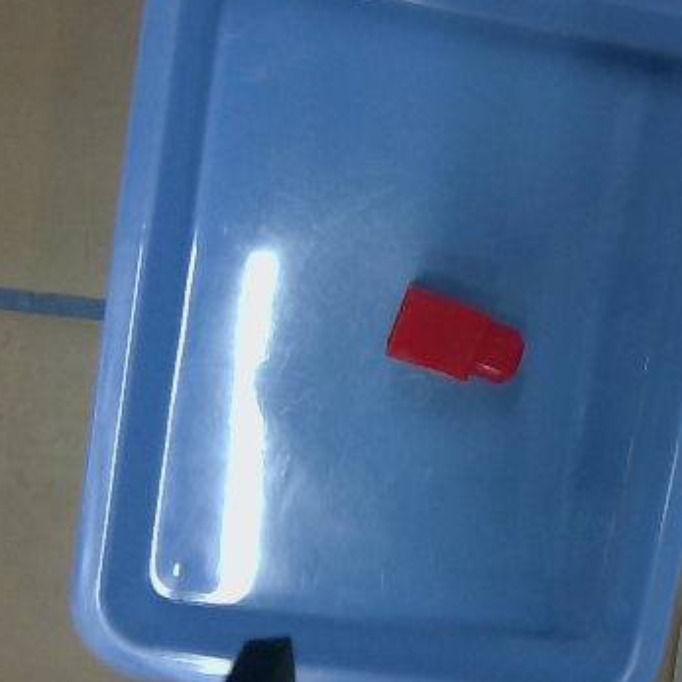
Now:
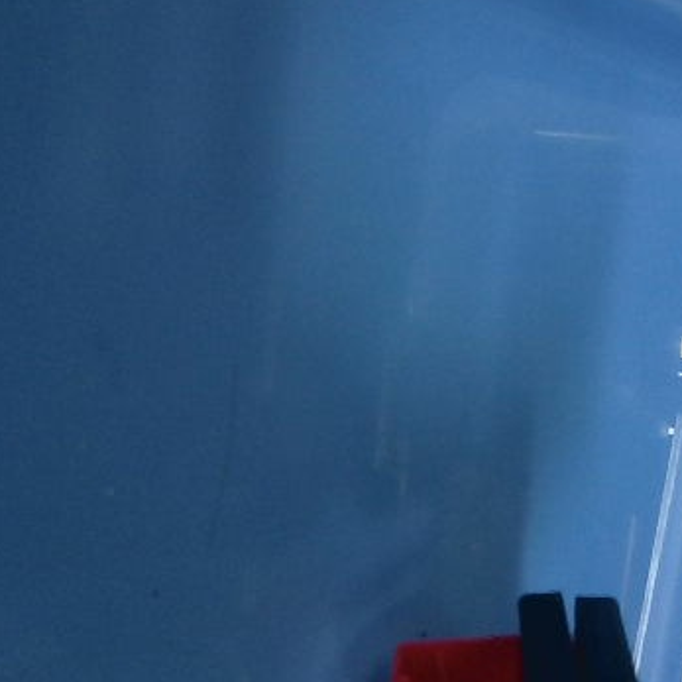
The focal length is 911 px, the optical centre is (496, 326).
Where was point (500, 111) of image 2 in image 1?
[551, 135]
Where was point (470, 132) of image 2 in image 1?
[534, 146]
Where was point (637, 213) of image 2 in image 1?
[642, 184]
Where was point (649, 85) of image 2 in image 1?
[645, 116]
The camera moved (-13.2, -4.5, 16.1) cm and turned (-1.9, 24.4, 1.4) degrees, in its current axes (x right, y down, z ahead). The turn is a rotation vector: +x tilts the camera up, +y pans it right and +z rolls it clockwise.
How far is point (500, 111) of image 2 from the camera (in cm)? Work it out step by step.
Match in image 1: (551, 135)
Lens distortion: small
Without the rotation = (551, 135) rotated by (1.9, -24.4, -1.4) degrees = (140, 92)
Shift in x = 140 - 500 = -360 px
Pixels from centre = 140 - 496 = -356 px
Depth = (focal length * move right - pixels from centre * move ahead) / shift = (911 * (-13.2) - (-356) * 16.1) / (-360) = (-12025.2 - (-5731.6)) / (-360) = -6293.6 / (-360) = 17.5 cm
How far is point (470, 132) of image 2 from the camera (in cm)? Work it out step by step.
Match in image 1: (534, 146)
Lens distortion: small
Without the rotation = (534, 146) rotated by (1.9, -24.4, -1.4) degrees = (121, 102)
Shift in x = 121 - 470 = -349 px
Pixels from centre = 121 - 496 = -375 px
Depth = (focal length * move right - pixels from centre * move ahead) / shift = (911 * (-13.2) - (-375) * 16.1) / (-349) = (-12025.2 - (-6037.5)) / (-349) = -5987.7 / (-349) = 17.2 cm
